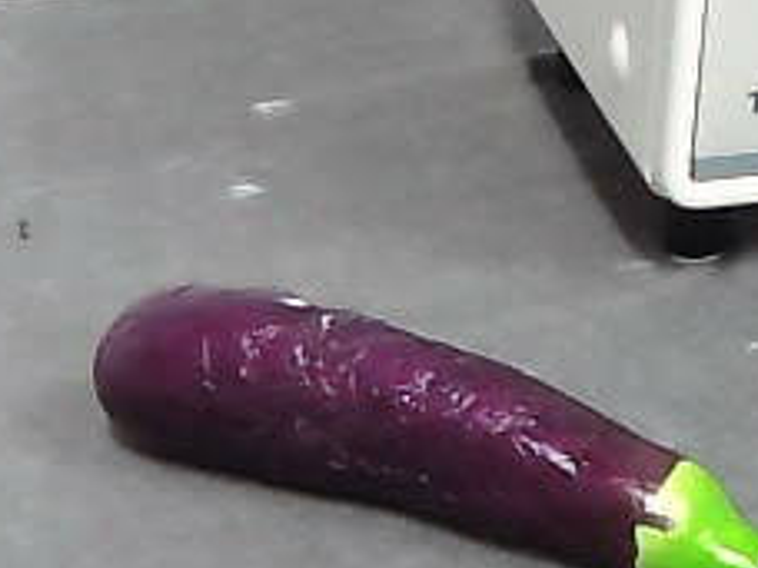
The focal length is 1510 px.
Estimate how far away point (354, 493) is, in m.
0.35
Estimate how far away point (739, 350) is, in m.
0.40
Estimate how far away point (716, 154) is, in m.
0.40
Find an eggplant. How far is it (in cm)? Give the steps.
Position in the image: (267, 383)
Edge pixels: (102, 343), (736, 509)
Span in the image = √((736 − 102)² + (509 − 343)²) = 655 px
True span ≈ 15.5 cm
Depth = focal length × true span / span in the image = 1510 × 15.5 / 655 = 35.7 cm
